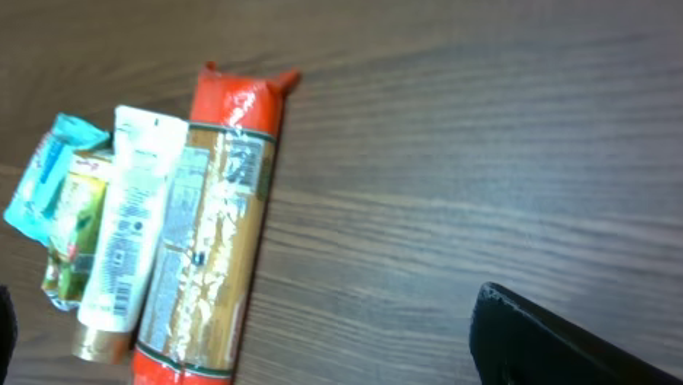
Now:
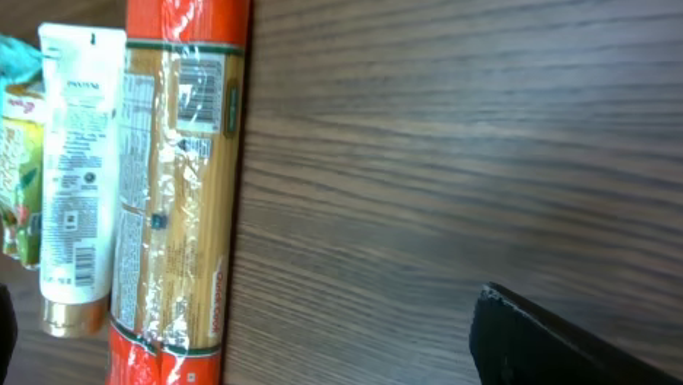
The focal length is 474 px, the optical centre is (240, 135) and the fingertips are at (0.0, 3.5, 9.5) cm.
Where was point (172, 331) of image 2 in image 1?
[197, 351]
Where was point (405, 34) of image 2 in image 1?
[391, 140]
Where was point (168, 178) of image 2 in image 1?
[210, 225]
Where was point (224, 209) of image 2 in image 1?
[249, 255]
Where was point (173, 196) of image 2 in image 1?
[212, 239]
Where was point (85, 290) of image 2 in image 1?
[118, 320]
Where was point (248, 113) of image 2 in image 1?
[273, 185]
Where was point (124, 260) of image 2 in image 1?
[162, 291]
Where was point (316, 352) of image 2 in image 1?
[312, 374]
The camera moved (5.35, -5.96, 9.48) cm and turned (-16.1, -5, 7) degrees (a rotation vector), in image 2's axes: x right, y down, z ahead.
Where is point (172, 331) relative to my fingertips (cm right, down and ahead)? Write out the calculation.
In image 1: (197, 351)
Lens distortion: small
With the camera's turn undone = (197, 351) rotated by (16.1, 5, -7) degrees = (257, 206)
Parallax in y = 206 - 331 = -125 px
Pixels from centre = 206 - 135 = 71 px
Depth = (focal length · move down - pixels from centre · move ahead) / parallax = (474 · (-5.96) - 71 · 9.48) / (-125) = (-2825.04 - 673.08) / (-125) = -3498.12 / (-125) = 28.0 cm
Right of the camera = (x - centre x) · depth / focal length = (172 - 240) · 28.0 / 474 = -4.0 cm
Down from the camera = (y - centre y) · depth / focal length = (331 - 135) · 28.0 / 474 = 11.6 cm
Offset = (right, down, depth) - fingertips = (-4.0, 11.6, 28.0) - (0.0, 3.5, 9.5) = (-4.0, 8.1, 18.5) cm
If I closed now, would that point be between the fingertips? no
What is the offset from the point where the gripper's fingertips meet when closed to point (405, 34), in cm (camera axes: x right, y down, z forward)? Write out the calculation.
In image 1: (391, 140)
Lens distortion: small
With the camera's turn undone = (391, 140) rotated by (16.1, 5, -7) degrees = (437, -21)
Parallax in y = -21 - 34 = -55 px
Pixels from centre = -21 - 135 = -156 px
Depth = (focal length · move down - pixels from centre · move ahead) / parallax = (474 · (-5.96) - (-156) · 9.48) / (-55) = (-2825.04 - (-1478.88)) / (-55) = -1346.16 / (-55) = 24.5 cm
Right of the camera = (x - centre x) · depth / focal length = (405 - 240) · 24.5 / 474 = 8.5 cm
Down from the camera = (y - centre y) · depth / focal length = (34 - 135) · 24.5 / 474 = -5.2 cm
Offset = (right, down, depth) - fingertips = (8.5, -5.2, 24.5) - (0.0, 3.5, 9.5) = (8.5, -8.7, 15.0) cm
If I closed now, would that point be between the fingertips? no
